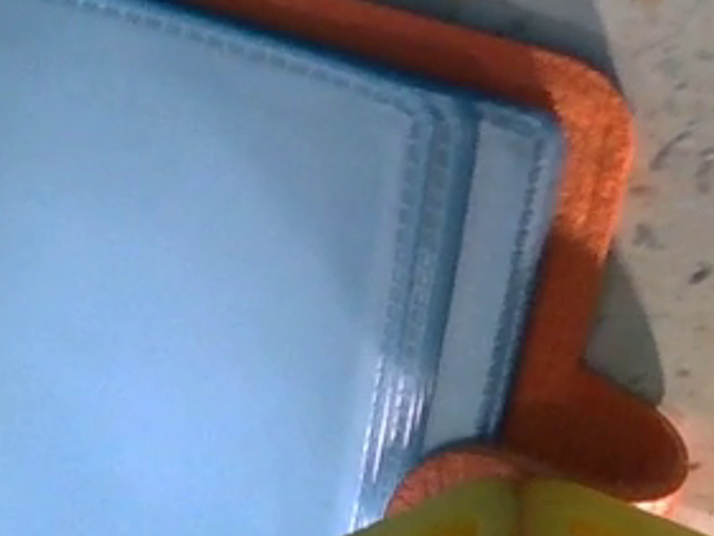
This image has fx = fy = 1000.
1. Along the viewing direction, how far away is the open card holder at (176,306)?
approx. 10.6 cm
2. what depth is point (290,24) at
approx. 9.2 cm
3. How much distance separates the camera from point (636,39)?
approx. 8.1 cm
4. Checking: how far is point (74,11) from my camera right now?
approx. 9.7 cm
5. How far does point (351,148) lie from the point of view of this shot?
approx. 9.0 cm
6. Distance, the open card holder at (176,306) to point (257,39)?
approx. 3.0 cm
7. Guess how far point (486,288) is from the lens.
approx. 9.1 cm
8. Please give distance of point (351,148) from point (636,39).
approx. 2.7 cm
